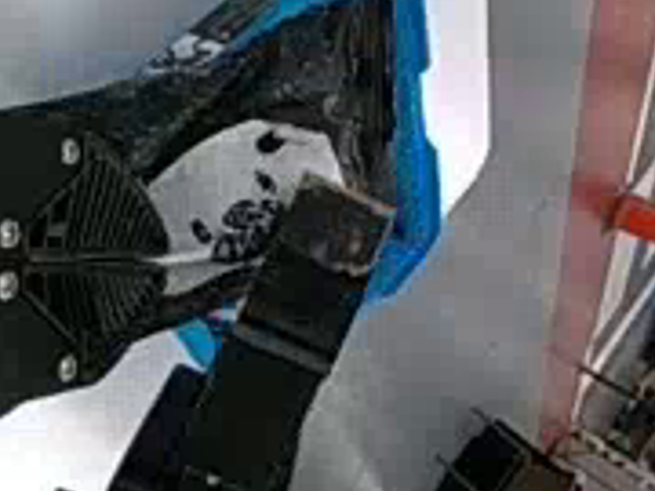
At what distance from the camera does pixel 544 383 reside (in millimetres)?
5631

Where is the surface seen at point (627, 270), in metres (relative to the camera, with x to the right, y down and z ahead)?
(2.376, 0.202, 6.011)

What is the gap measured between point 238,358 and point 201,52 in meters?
0.222

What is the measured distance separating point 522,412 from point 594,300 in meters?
0.980

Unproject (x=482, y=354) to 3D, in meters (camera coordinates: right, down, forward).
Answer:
(0.826, 0.581, 4.115)

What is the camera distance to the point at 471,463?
14.570 feet

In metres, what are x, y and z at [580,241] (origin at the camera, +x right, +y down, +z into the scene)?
(1.503, -0.022, 4.544)

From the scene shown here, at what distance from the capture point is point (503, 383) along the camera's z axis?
4.692m

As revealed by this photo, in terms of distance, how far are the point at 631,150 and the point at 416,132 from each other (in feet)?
13.997

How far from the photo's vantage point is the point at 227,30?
1.389ft

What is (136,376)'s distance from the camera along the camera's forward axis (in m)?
0.554

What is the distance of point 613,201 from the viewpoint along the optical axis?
4.713 metres

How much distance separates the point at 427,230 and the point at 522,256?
3.339 m

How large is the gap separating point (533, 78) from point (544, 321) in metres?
2.178

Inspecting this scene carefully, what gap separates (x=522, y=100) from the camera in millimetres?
2946

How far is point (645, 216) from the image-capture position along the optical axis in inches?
180.45

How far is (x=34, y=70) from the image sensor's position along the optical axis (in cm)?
39.2
